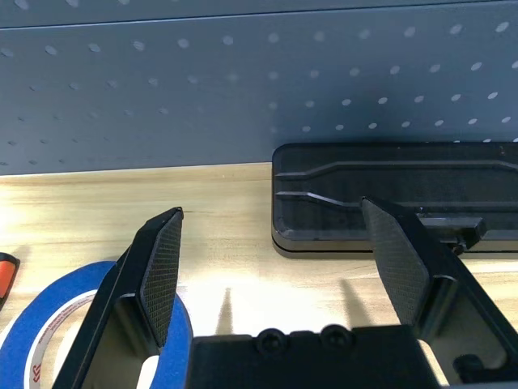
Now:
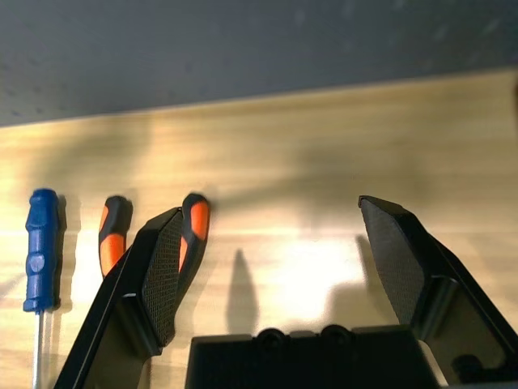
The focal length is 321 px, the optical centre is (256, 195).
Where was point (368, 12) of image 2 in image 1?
[154, 107]
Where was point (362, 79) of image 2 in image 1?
[171, 155]
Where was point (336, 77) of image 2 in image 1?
[150, 152]
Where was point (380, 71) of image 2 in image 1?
[184, 150]
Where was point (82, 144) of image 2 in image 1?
out of view
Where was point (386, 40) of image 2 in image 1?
[178, 127]
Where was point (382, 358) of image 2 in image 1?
on the gripper
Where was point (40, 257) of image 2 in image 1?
out of view
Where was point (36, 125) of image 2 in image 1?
out of view
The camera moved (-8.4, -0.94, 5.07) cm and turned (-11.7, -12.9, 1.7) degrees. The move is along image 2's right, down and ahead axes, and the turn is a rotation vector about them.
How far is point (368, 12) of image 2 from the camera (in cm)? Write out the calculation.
Match in image 1: (154, 107)
Lens distortion: small
With the camera's turn undone = (154, 107) rotated by (11.7, 12.9, -1.7) degrees = (221, 39)
Disparity in x = 221 - 368 = -147 px
Pixels from centre = 221 - 256 = -35 px
Depth = (focal length · move right - pixels from centre · move ahead) / disparity = (321 · (-8.4) - (-35) · 5.07) / (-147) = (-2696.4 - (-177.45)) / (-147) = -2518.95 / (-147) = 17.1 cm
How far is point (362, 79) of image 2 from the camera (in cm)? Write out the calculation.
Match in image 1: (171, 155)
Lens distortion: small
With the camera's turn undone = (171, 155) rotated by (11.7, 12.9, -1.7) degrees = (241, 90)
Disparity in x = 241 - 362 = -121 px
Pixels from centre = 241 - 256 = -15 px
Depth = (focal length · move right - pixels from centre · move ahead) / disparity = (321 · (-8.4) - (-15) · 5.07) / (-121) = (-2696.4 - (-76.05)) / (-121) = -2620.35 / (-121) = 21.7 cm
